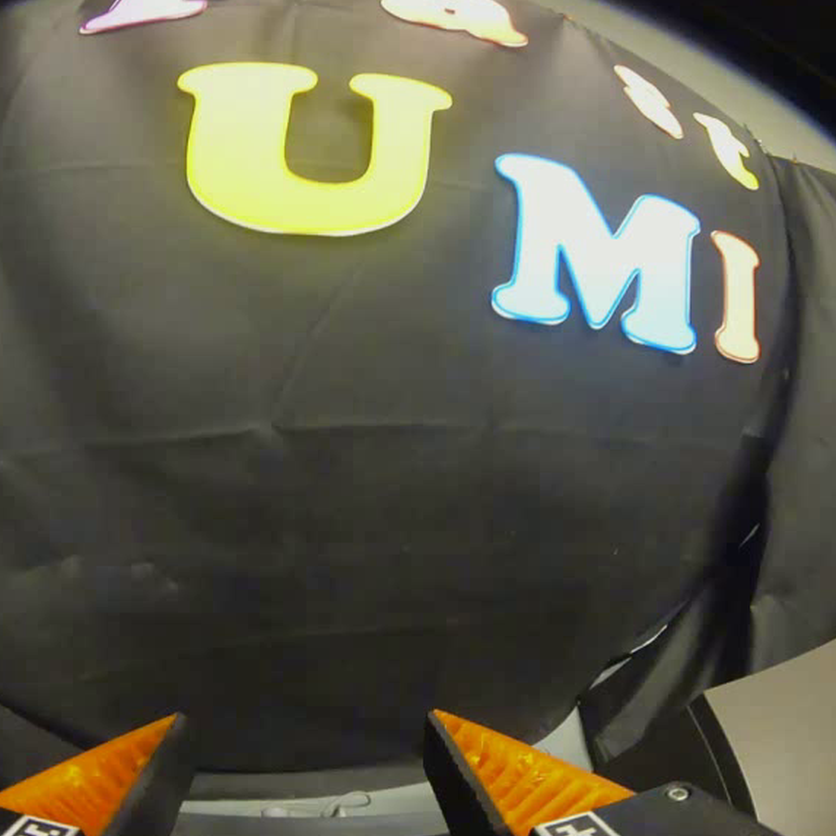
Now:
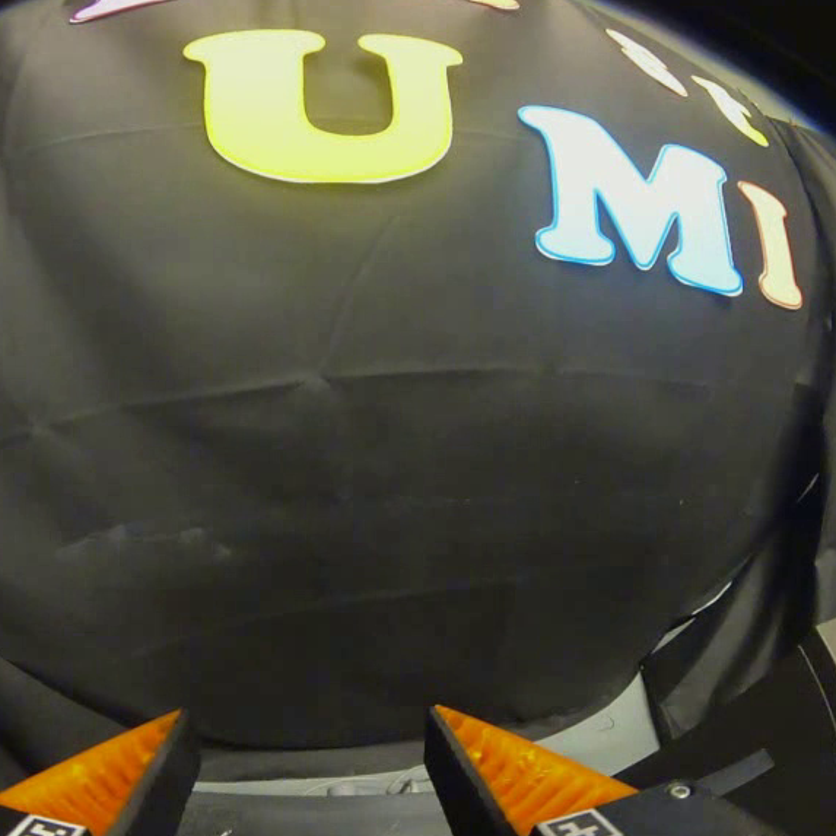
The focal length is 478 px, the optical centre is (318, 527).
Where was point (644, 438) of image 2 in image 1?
[583, 489]
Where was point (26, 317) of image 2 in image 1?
out of view
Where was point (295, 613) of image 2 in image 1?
[236, 645]
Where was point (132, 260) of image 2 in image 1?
[102, 302]
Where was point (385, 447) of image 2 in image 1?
[329, 493]
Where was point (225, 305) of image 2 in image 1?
[186, 352]
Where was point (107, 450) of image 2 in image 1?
[65, 484]
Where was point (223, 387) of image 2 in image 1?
[179, 431]
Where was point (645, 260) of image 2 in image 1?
[599, 319]
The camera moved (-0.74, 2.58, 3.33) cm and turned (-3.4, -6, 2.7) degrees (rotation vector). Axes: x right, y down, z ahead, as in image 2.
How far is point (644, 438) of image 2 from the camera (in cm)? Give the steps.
Match in image 1: (583, 489)
Lens distortion: too large to triangulate
Depth by eye ≈ 60.5 cm
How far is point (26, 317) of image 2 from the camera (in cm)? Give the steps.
Match in image 1: out of view, so can't triangulate
Depth by eye ≈ 38.4 cm
